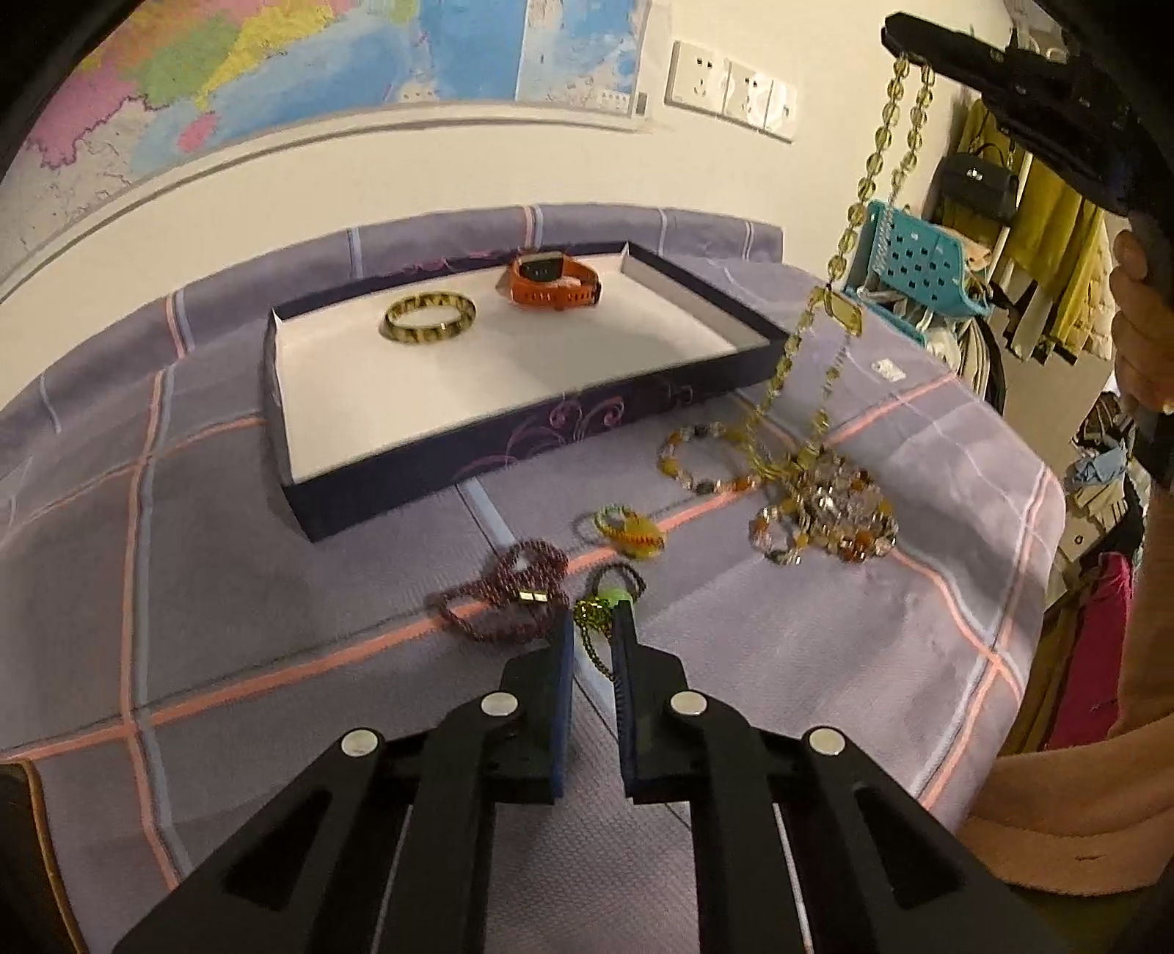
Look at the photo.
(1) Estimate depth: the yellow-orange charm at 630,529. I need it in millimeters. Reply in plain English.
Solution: The camera sees the yellow-orange charm at 630,529 at a depth of 170 mm.
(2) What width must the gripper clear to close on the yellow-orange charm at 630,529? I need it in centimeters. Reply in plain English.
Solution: The physical width of the yellow-orange charm at 630,529 comes out to 1.8 cm.
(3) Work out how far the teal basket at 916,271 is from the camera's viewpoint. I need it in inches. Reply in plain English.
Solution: The distance from the camera to the teal basket at 916,271 is 24.2 in.
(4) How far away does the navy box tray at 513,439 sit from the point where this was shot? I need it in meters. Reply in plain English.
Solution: The estimated depth of the navy box tray at 513,439 from the camera is 0.183 m.
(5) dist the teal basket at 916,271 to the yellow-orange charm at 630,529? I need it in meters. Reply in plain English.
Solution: distance from the teal basket at 916,271 to the yellow-orange charm at 630,529 is roughly 0.903 m
